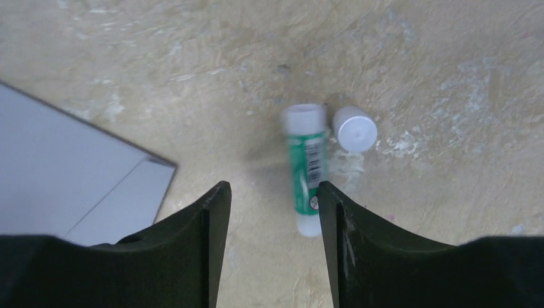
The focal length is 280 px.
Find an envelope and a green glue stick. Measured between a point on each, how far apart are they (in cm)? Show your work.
Envelope: at (70, 167), depth ≈ 17.4 cm
Green glue stick: at (306, 170), depth ≈ 14.8 cm
Offset in the image plane ≈ 14.6 cm
Depth offset = 17.4 - 14.8 = 2.6 cm
Total distance = sqrt(offset in the image plane^2 + depth offset^2) = sqrt(14.6^2 + 2.6^2) = 14.8 cm
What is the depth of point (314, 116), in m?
0.140
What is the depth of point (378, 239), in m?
0.081
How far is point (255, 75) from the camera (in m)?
0.148
